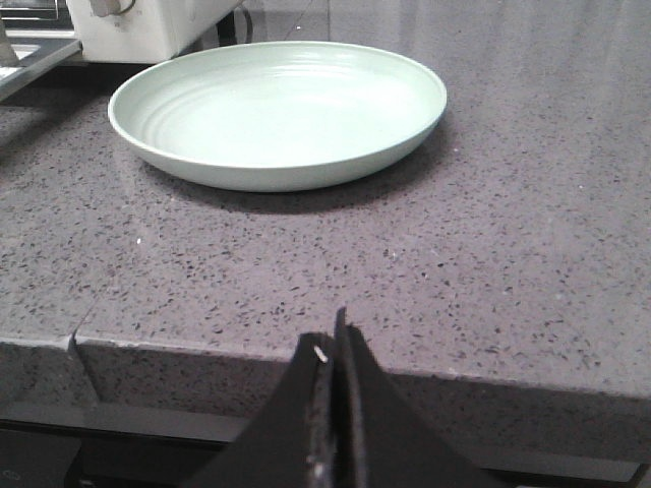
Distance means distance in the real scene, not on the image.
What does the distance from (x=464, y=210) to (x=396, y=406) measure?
177mm

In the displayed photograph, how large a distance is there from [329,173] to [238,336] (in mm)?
95

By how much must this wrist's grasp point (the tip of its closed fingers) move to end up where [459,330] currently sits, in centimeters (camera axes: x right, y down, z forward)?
(4.6, 0.4, 6.5)

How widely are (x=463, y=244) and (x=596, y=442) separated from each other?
89mm

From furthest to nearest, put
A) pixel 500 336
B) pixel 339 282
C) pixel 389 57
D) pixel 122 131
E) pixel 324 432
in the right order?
1. pixel 389 57
2. pixel 122 131
3. pixel 339 282
4. pixel 500 336
5. pixel 324 432

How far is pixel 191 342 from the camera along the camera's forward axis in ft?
0.59

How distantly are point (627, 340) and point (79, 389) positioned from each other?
0.20m

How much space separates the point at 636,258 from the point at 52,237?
0.841 ft

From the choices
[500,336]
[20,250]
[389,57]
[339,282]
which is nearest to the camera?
[500,336]

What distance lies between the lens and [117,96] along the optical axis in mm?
294

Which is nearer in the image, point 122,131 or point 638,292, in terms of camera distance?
point 638,292

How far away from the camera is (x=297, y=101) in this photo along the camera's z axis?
349mm

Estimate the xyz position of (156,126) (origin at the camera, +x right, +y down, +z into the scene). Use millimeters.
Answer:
(-100, -64, 304)

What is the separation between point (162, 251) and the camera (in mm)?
222

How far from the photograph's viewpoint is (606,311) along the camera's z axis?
188 millimetres

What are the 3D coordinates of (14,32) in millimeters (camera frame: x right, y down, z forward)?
(-219, -143, 360)

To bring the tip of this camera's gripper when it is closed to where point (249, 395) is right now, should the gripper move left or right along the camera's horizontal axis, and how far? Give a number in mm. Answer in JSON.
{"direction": "left", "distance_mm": 30}

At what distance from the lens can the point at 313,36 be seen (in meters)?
0.50

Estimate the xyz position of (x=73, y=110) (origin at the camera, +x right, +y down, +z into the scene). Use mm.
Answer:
(-174, -85, 353)

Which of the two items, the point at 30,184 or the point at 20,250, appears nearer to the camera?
the point at 20,250

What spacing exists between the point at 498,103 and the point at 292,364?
0.31 metres

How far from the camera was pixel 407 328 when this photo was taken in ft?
0.60

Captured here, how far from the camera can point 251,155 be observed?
0.29 m

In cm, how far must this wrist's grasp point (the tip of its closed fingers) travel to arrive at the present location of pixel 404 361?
6.1

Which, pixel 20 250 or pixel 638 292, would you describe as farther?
pixel 20 250

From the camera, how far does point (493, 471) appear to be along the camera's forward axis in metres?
0.19

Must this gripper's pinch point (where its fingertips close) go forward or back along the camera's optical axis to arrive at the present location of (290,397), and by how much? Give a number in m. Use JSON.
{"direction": "back", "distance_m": 0.032}
